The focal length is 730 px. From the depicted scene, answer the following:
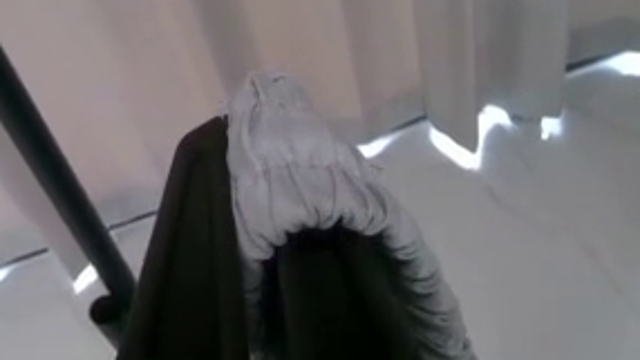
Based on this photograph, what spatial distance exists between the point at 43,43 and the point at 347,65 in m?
0.558

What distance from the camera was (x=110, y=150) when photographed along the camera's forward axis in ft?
4.475

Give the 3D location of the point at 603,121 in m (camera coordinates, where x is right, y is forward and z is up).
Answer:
(0.533, 1.530, 0.114)

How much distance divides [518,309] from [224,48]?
0.657 meters

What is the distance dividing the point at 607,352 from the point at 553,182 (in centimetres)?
34.4

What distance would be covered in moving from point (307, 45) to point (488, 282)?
52.2 centimetres

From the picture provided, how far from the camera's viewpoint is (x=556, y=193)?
56.81 inches

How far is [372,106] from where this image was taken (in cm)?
149.3

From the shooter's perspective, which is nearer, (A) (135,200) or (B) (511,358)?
(B) (511,358)

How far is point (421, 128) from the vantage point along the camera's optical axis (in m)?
1.563

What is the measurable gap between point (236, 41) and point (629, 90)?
0.811m

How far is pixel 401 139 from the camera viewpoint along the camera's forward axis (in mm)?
1566

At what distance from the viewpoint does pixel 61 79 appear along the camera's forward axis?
3.969 feet

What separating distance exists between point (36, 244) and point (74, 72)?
17.84 inches

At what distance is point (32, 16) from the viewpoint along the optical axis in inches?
43.29

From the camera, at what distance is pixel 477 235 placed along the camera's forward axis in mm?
1410

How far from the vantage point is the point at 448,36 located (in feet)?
4.431

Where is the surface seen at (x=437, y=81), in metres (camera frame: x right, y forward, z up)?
(0.214, 1.443, 0.188)

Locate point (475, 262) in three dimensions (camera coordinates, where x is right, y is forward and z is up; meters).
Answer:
(0.268, 1.376, -0.146)
